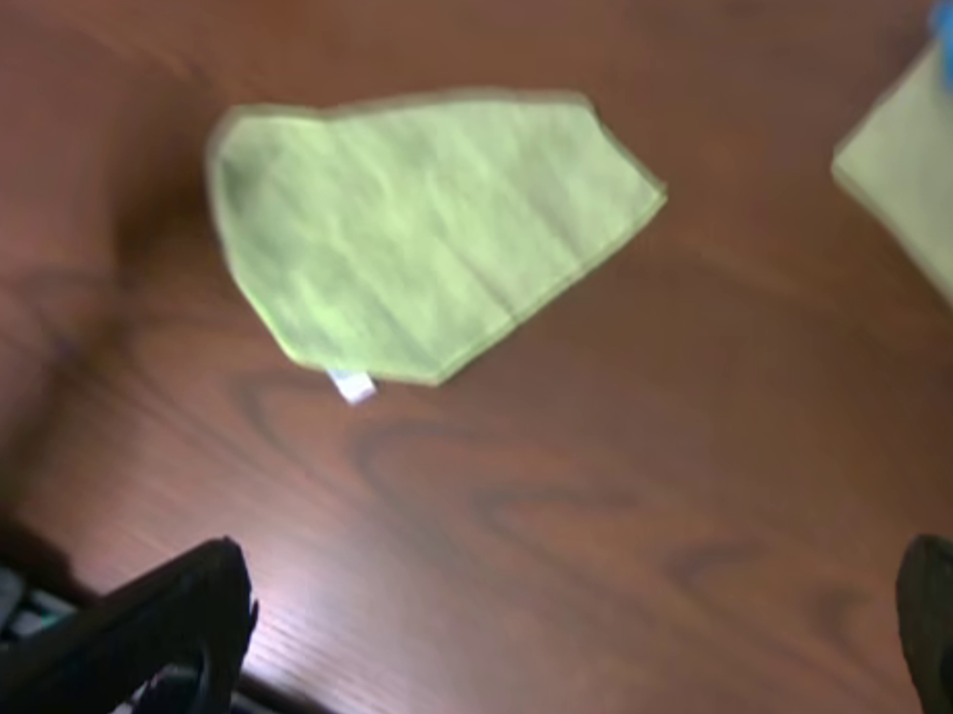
- I'm wondering whether the cloth near column 419, row 211 is less wide than 20 centimetres.
= no
- Range to the cloth near column 419, row 211? (in centimeters) No need to be exact. Just the number.
= 52
- What is the Euclidean distance between the small white tag near column 355, row 386 and the cloth near column 419, row 211? (in centimeters) No need to be exact. Just the number.
= 14
- depth from camera for the small white tag near column 355, row 386
(in centimeters) No need to be exact. Just the number.
= 48
